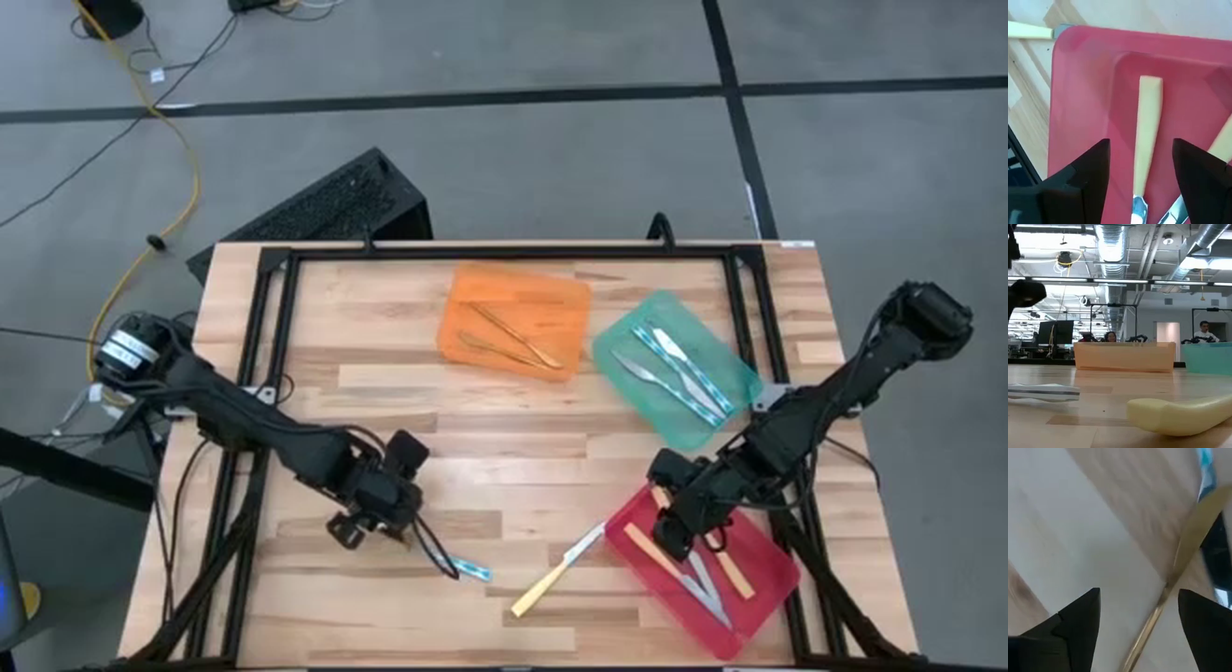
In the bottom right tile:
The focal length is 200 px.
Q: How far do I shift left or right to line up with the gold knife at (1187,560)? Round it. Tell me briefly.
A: For the gold knife at (1187,560): 0.03 meters right.
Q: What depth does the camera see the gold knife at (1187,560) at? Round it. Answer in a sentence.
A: That's 0.13 meters.
